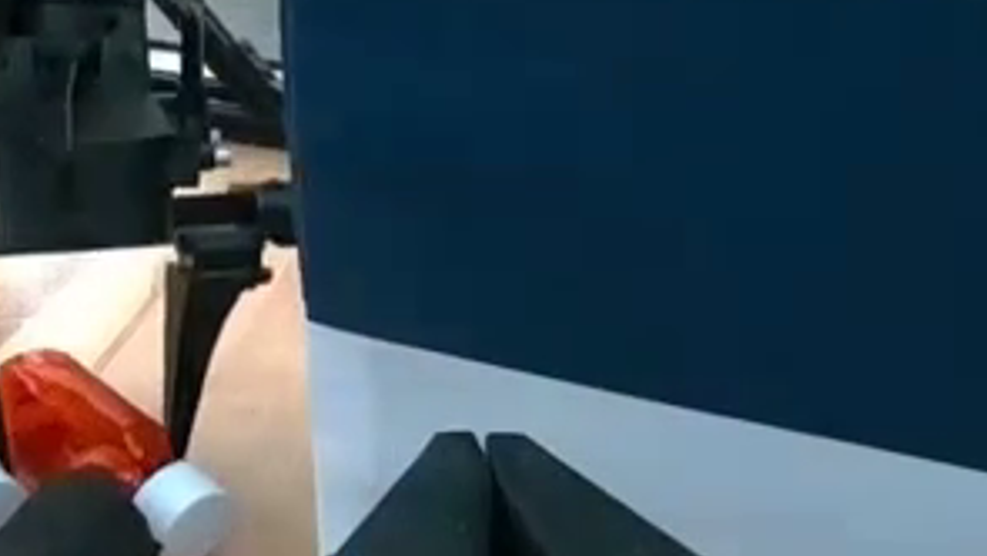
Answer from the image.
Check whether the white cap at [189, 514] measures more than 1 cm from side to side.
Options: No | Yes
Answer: Yes
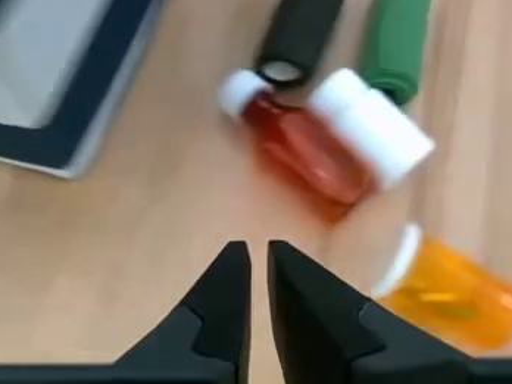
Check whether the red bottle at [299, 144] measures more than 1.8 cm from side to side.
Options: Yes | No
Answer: Yes
